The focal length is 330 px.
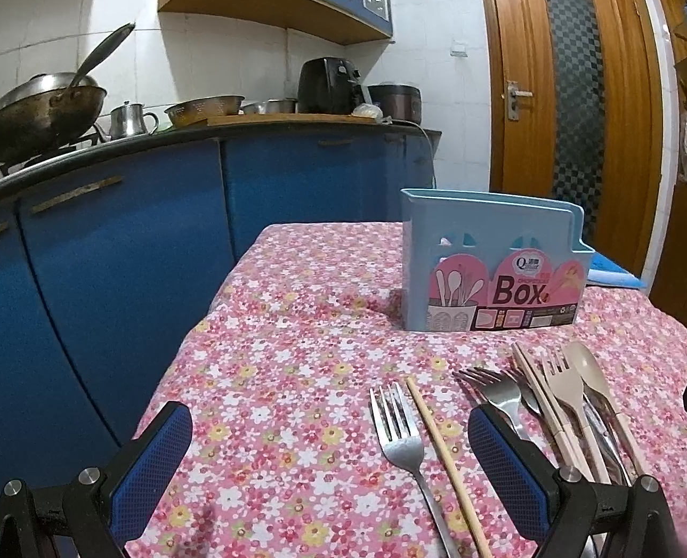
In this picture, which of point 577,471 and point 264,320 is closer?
point 577,471

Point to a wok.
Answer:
(41, 116)

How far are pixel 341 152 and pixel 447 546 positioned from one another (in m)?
0.913

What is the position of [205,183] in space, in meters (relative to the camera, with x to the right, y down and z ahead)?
(-0.250, -0.180, 0.546)

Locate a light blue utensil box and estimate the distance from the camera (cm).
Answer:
(489, 266), 24.6 cm

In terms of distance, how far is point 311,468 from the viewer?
0.151 m

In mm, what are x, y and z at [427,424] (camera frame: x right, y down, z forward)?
(50, 85, 175)

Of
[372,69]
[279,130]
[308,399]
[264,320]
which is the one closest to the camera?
[308,399]

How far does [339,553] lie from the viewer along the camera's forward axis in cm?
10.6

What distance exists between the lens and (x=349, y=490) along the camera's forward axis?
138 mm

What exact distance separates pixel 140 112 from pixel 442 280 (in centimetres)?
94.2

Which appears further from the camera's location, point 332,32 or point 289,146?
point 332,32

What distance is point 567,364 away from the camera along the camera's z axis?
20.6 cm

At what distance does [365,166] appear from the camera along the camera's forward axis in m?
1.010

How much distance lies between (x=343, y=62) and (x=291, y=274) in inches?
43.05

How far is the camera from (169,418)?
0.085m

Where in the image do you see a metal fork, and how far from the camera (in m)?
(406, 452), 0.158 m

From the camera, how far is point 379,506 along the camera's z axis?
0.129 meters

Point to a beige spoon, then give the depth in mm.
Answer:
(595, 378), 187 mm

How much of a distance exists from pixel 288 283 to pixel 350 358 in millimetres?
138

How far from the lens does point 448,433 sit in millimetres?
168
